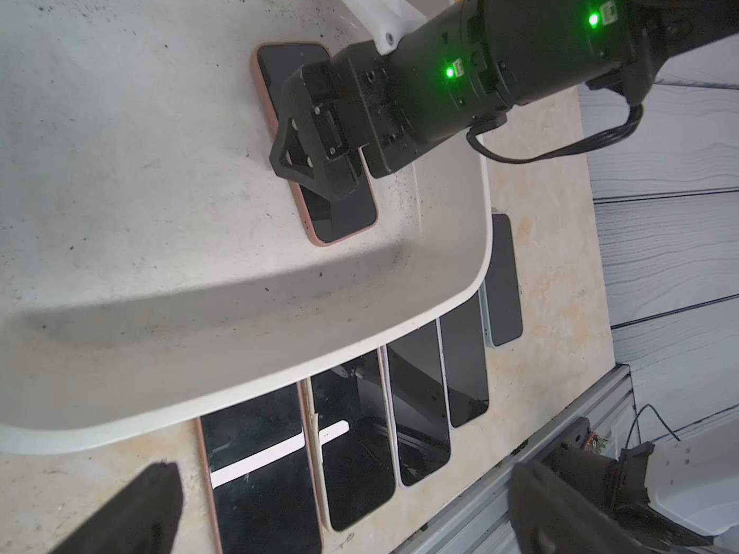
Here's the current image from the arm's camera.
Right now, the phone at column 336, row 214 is 8.4 inches from the gripper tips.
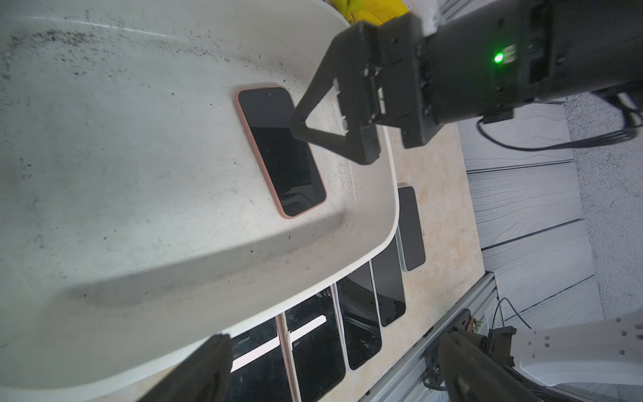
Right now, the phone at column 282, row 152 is 8.7 inches from the gripper tips.
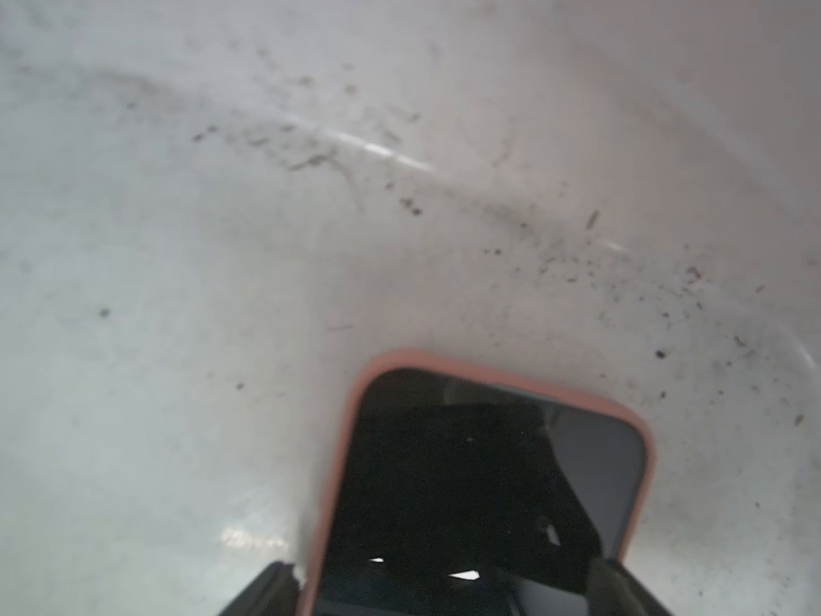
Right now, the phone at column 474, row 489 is 0.7 inches from the gripper tips.
